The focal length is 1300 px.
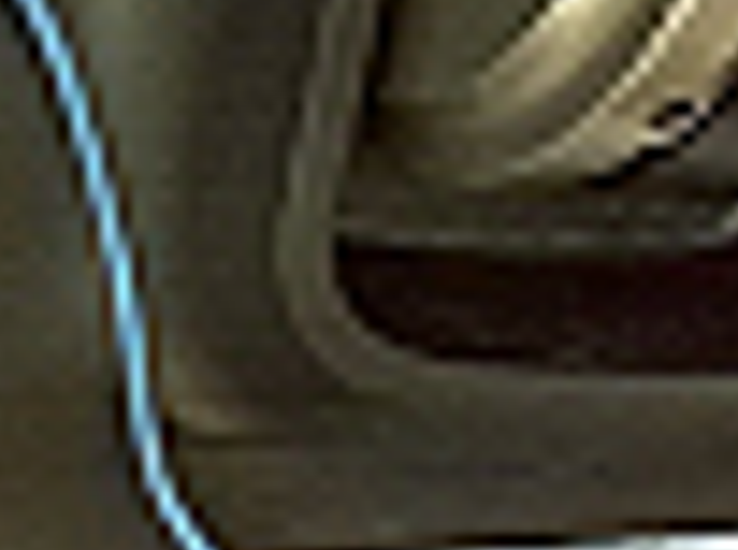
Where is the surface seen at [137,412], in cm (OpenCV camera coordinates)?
(-4.5, 2.7, 24.8)

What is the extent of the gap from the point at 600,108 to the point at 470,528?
0.447ft

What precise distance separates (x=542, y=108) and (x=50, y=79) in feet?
0.28

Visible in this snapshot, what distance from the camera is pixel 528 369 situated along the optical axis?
0.27 meters

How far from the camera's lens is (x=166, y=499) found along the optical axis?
0.25 metres

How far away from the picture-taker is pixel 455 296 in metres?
0.29

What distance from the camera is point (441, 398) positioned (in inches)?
10.15

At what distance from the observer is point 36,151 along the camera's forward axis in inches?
9.03

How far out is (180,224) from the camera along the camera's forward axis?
24.0cm

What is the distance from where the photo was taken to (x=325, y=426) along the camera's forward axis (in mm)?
271

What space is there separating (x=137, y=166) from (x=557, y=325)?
109 mm

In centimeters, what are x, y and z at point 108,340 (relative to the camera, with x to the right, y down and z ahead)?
(-5.0, 1.3, 24.5)

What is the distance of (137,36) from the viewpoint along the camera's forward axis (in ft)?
0.77

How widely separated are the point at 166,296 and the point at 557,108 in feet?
0.28

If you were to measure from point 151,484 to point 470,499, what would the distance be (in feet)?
0.27

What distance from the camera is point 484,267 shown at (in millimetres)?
318

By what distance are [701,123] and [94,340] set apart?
4.51 inches

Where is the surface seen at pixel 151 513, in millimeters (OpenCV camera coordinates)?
(-44, 49, 261)
